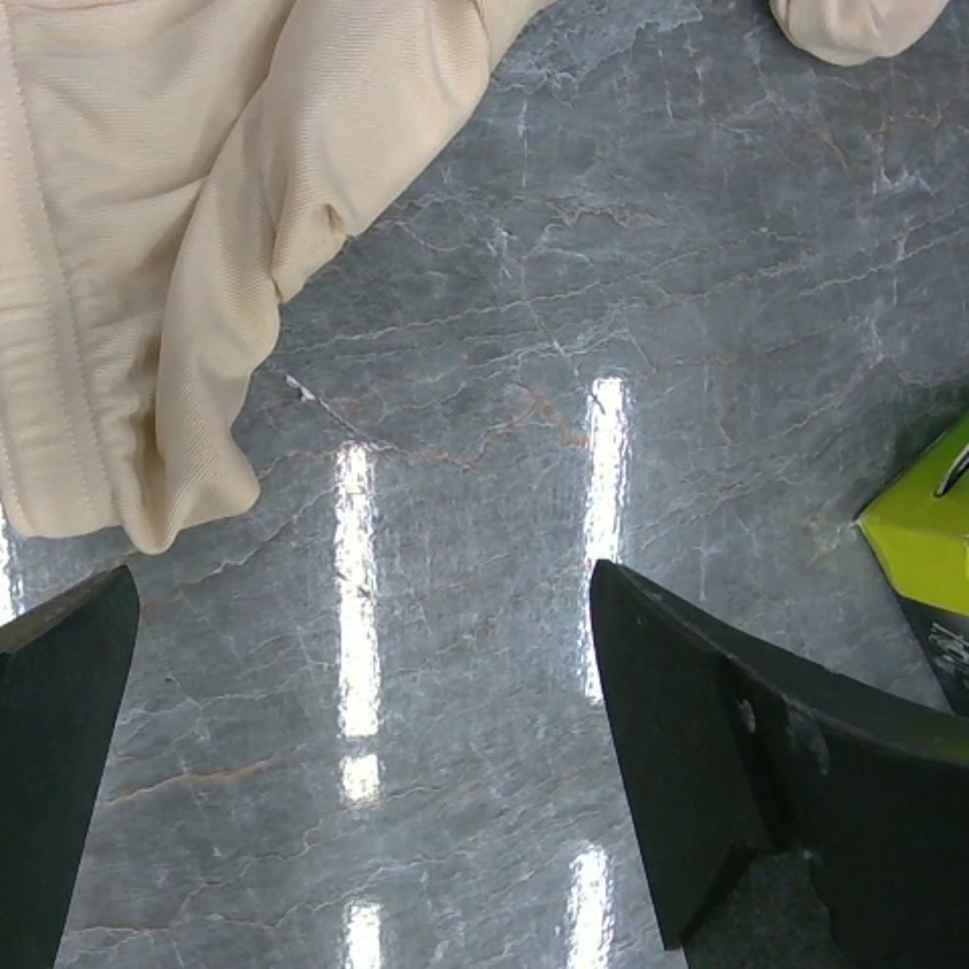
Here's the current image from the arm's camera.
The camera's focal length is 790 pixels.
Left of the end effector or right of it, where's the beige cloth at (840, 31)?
right

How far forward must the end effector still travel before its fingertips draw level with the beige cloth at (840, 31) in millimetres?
226

